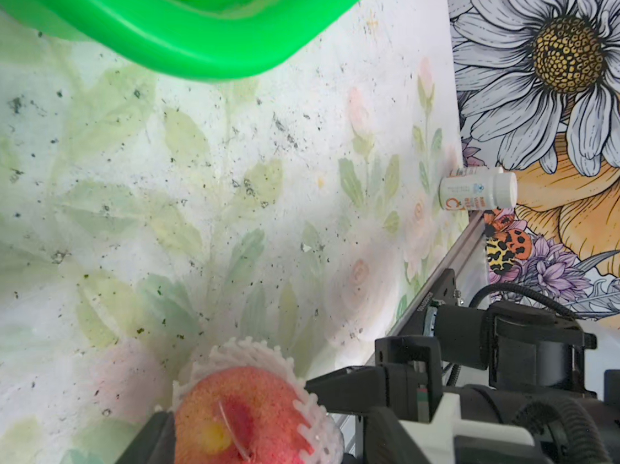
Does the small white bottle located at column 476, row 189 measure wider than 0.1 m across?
no
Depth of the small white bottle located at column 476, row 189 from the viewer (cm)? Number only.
46.1
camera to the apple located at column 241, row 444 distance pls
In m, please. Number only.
0.141
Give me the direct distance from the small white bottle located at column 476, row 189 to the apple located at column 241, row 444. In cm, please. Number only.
43.1
